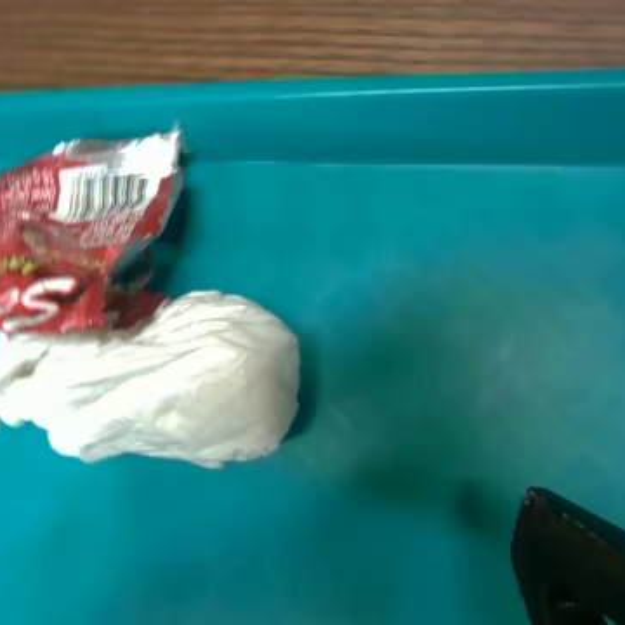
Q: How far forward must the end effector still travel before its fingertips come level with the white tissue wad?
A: About 0.024m.
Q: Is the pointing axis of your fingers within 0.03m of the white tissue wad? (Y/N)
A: Y.
